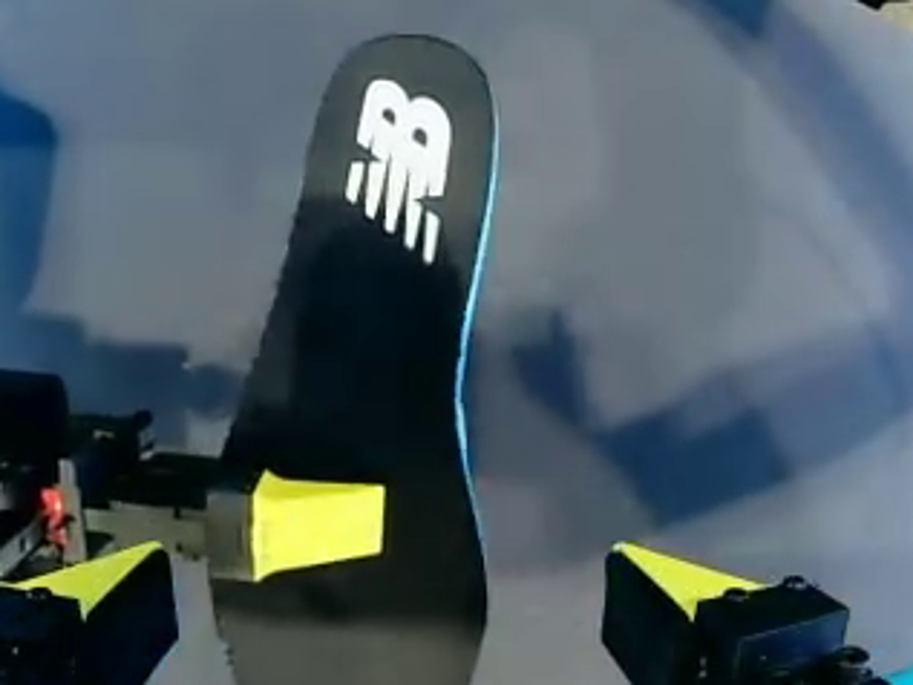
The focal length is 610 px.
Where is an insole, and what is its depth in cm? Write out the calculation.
Position in the image: (355, 654)
Endpoints: (243, 404), (459, 408)
Span in the image = √((459 − 243)² + (408 − 404)²) = 216 px
Actual span ≈ 6.4 cm
Depth = focal length × actual span ÷ span in the image = 610 × 6.4 ÷ 216 = 18.1 cm
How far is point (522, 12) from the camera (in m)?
0.398
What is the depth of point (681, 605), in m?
0.072
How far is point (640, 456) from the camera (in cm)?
39.3
